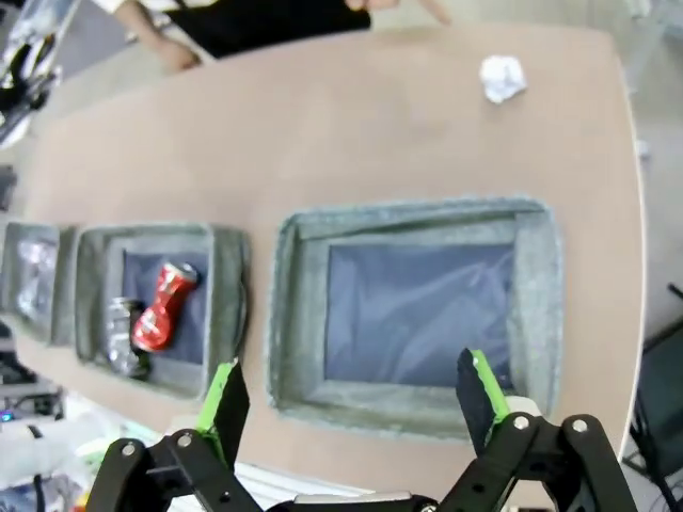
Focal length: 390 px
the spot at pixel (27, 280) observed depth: 27 in
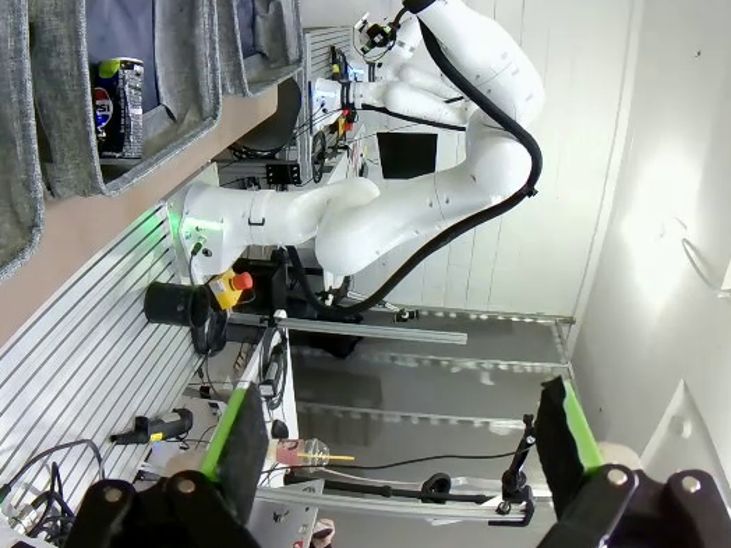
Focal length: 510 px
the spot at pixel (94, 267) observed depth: 28 in
